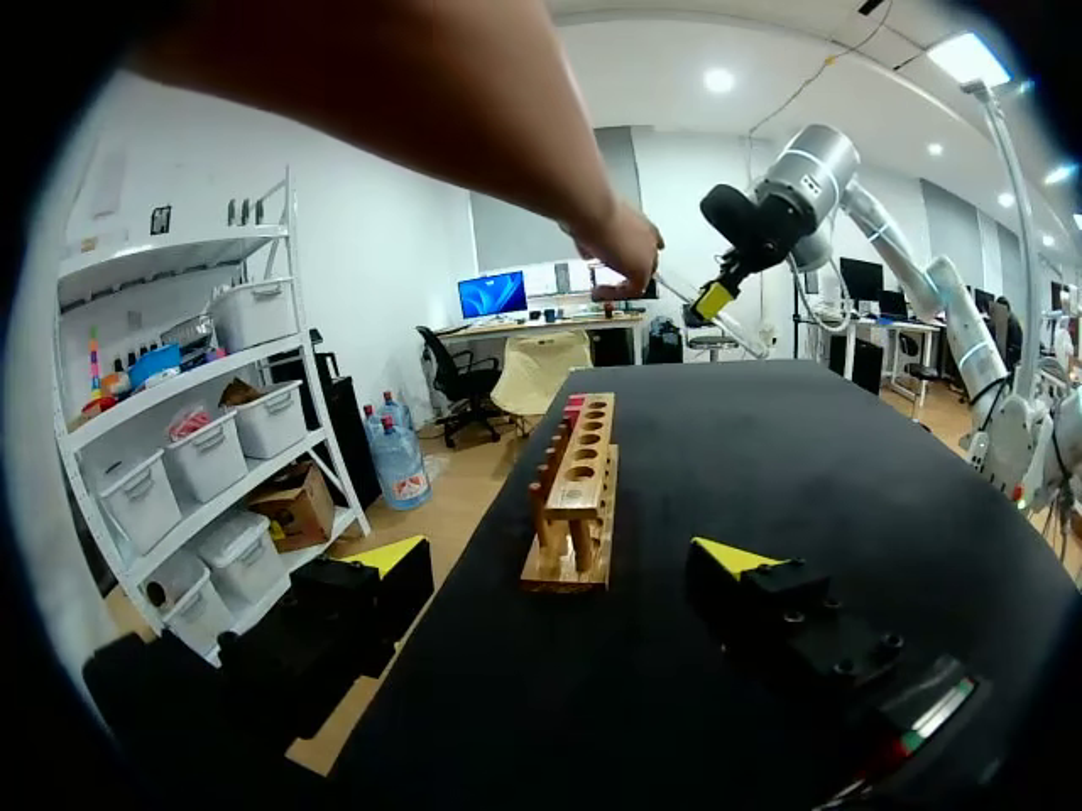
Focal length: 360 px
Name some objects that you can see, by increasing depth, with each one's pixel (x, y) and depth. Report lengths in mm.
wooden test tube rack: [572, 495], 243 mm
clear plastic storage bin: [273, 423], 1010 mm
cardboard box: [298, 502], 1098 mm
blue water bottle: [398, 458], 1636 mm
beige chair: [535, 369], 2063 mm
black office chair: [469, 384], 2251 mm
wooden desk: [633, 323], 2350 mm
computer monitor: [502, 293], 2828 mm

